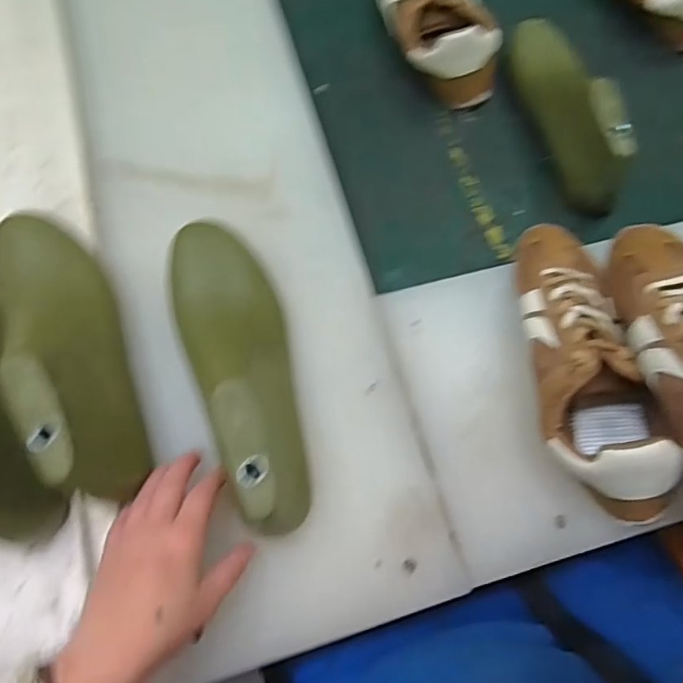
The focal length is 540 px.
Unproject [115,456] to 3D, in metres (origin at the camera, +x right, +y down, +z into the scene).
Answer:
(-0.154, 0.078, 0.375)

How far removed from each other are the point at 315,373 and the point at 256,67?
0.359 metres

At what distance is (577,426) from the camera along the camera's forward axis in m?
0.421

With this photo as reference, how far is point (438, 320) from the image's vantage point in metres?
0.462

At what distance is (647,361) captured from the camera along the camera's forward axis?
0.366 m

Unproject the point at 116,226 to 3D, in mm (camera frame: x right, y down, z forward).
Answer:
(-204, -105, 497)

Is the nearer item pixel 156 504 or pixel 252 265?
pixel 156 504

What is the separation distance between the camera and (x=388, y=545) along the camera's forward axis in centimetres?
39.8

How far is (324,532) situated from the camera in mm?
396

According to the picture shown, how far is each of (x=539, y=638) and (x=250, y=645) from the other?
0.212 m

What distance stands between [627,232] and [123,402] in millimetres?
415

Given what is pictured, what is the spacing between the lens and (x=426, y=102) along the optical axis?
626 mm

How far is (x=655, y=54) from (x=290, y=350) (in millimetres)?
643

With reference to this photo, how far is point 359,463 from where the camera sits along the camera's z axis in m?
0.419

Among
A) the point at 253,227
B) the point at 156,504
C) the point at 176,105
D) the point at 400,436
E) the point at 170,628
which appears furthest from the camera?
the point at 176,105

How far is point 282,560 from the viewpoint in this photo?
0.388m

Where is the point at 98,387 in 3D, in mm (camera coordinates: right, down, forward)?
(-168, 31, 380)

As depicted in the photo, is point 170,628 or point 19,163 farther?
point 19,163

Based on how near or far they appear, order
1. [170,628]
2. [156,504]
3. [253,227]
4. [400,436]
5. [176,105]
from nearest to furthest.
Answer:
[170,628] → [156,504] → [400,436] → [253,227] → [176,105]

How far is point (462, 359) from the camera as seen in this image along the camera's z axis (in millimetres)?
450

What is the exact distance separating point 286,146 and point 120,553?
1.289 feet

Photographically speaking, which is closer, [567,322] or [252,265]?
[567,322]

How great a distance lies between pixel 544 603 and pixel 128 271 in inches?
17.52
